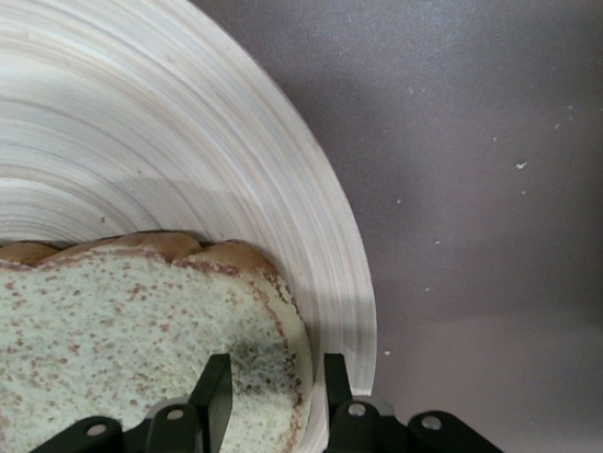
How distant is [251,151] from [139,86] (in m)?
0.044

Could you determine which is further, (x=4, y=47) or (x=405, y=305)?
(x=405, y=305)

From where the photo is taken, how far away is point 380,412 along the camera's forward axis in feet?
0.406

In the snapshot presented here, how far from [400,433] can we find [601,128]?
151 millimetres

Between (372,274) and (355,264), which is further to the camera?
(372,274)

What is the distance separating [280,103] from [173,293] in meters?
0.078

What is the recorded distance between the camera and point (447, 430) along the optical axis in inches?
4.13

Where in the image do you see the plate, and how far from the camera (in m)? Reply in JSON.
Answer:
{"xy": [170, 122], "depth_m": 0.149}

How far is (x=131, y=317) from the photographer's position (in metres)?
0.163

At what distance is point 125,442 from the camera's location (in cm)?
11.2

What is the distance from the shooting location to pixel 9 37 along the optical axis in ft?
0.460

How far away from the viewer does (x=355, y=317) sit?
0.529 ft

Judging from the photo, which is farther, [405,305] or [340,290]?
[405,305]

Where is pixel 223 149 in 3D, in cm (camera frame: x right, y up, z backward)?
(-2.8, 2.7, -15.0)

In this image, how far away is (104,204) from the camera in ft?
0.568

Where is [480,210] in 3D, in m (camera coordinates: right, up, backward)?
(0.079, 0.007, -0.186)

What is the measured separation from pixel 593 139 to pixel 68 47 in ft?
0.673

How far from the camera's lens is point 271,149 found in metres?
0.145
